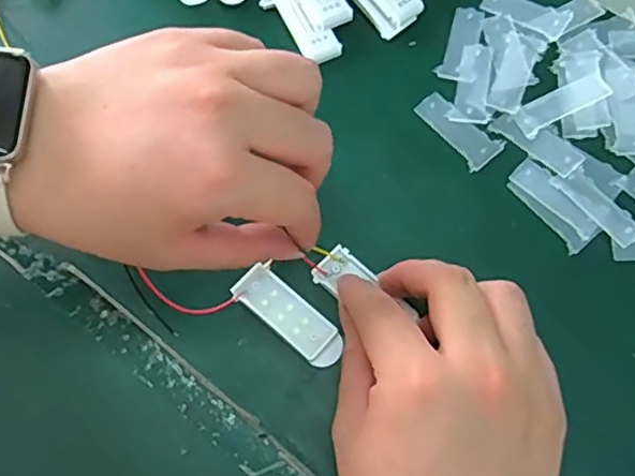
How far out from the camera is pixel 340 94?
0.354m

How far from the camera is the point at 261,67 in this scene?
0.814 ft

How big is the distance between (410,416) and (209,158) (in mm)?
113

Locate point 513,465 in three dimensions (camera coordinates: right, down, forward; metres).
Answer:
(0.070, 0.082, 0.236)

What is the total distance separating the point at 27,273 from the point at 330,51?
0.197m

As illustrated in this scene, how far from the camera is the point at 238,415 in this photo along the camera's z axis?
0.293 meters

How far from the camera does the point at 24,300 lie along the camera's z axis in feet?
1.044

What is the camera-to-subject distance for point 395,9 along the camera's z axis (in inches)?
14.28

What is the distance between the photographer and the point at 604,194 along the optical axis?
1.064ft

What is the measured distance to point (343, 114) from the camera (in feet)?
1.145

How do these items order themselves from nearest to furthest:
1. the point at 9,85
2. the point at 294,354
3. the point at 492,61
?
the point at 9,85
the point at 294,354
the point at 492,61

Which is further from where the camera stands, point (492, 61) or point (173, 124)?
point (492, 61)

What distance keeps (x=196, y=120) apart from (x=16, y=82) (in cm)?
6.3

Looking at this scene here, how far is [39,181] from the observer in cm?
22.6

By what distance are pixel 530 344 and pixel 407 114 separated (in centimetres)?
15.0

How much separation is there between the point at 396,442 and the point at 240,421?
89mm

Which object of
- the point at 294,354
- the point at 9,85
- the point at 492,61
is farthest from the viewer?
the point at 492,61

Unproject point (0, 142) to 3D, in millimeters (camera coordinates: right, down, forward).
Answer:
(-105, -32, 216)

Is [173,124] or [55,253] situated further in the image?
[55,253]

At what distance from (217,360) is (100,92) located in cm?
13.3

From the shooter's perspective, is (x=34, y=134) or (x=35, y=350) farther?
(x=35, y=350)

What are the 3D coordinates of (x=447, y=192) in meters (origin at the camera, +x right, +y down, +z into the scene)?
(0.066, -0.023, 0.333)

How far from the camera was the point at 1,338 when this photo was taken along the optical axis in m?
0.313
